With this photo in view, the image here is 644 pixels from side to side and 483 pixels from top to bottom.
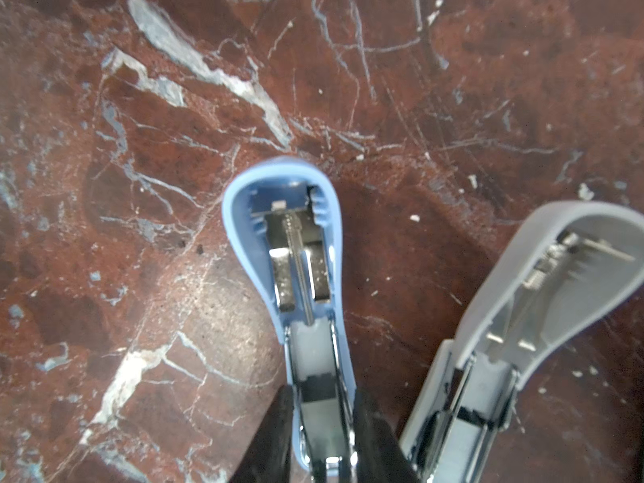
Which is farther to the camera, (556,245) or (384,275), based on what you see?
(384,275)

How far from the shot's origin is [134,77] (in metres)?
0.110

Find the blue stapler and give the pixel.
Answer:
(284, 251)

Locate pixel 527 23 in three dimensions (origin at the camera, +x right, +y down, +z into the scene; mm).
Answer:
(77, -77, 104)

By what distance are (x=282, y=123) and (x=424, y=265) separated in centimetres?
7.7

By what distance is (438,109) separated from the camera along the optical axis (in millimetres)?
106

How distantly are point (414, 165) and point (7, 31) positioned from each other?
17.3 cm

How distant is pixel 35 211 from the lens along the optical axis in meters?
0.112

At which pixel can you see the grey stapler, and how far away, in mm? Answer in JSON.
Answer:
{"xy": [550, 300], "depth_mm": 82}

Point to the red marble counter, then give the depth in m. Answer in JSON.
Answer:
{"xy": [69, 251], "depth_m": 0.112}

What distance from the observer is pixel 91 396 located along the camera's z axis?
0.371 feet

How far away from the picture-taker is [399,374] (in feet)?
0.356

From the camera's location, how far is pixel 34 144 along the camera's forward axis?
0.366 ft

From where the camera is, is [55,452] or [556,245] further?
[55,452]

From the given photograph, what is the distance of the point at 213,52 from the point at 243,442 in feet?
0.486

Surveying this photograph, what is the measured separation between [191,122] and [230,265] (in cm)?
5.6

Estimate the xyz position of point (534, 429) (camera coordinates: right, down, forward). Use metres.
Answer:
(0.084, 0.070, 0.107)

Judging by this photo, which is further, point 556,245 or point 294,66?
point 294,66

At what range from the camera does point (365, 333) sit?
109 mm

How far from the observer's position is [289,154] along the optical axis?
0.354 feet
